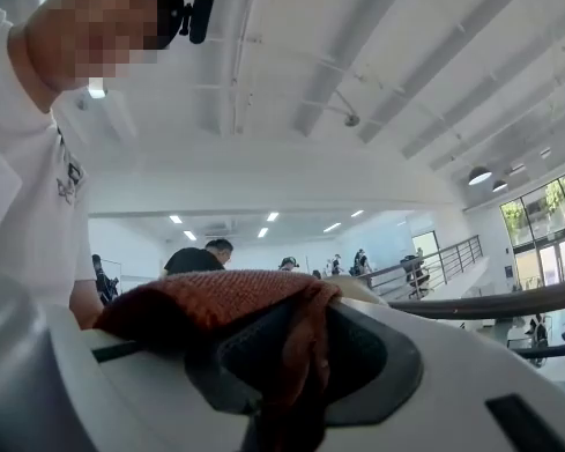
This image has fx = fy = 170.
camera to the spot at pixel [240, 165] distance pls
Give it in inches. The spot at pixel [240, 165] sits about 100.9 in away.
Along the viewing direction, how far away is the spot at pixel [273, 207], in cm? The depth is 255.7 cm.
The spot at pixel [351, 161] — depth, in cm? Somewhere near 327.9 cm.
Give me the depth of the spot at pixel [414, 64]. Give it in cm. Roughly 164.2 cm from the viewpoint.
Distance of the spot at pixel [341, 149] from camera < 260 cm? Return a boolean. false
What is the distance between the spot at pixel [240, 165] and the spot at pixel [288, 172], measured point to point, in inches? It comes to 30.0 in.
